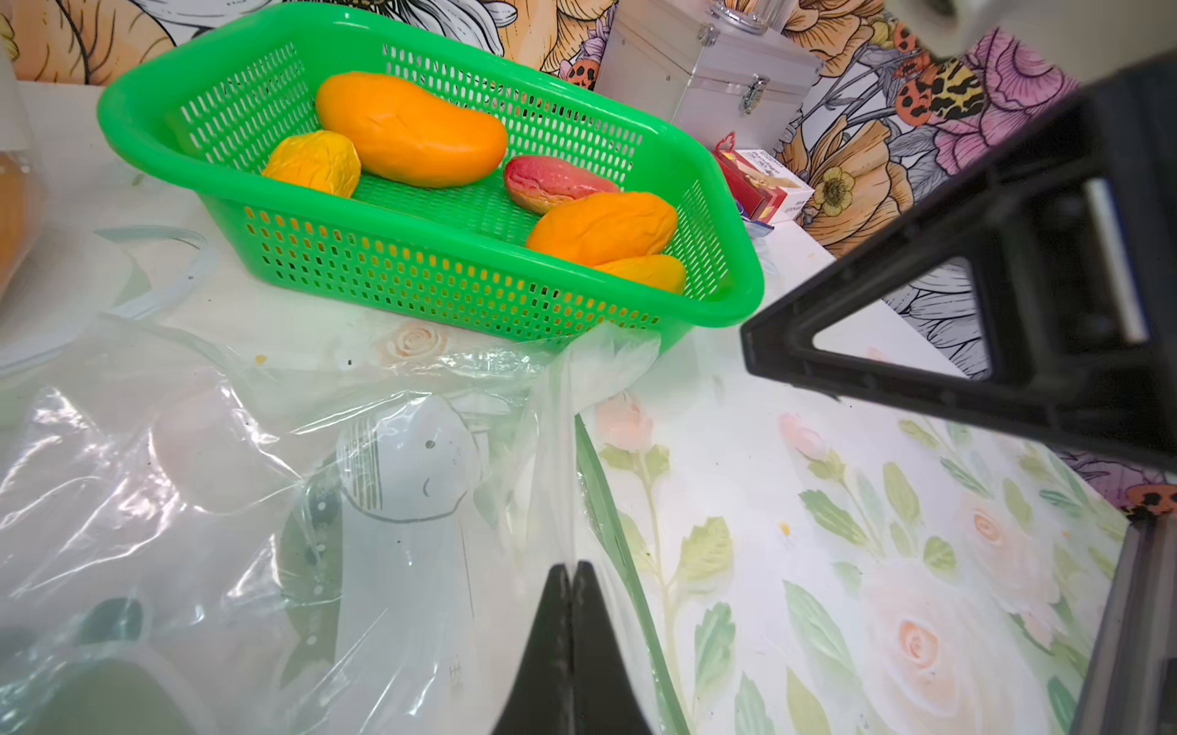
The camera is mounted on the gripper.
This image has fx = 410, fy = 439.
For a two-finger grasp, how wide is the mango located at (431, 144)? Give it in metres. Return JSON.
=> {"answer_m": 0.08}
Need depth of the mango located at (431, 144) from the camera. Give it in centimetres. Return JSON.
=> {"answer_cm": 34}
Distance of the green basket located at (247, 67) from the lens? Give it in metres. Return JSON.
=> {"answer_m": 0.28}
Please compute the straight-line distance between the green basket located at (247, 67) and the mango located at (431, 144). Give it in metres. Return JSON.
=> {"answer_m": 0.12}
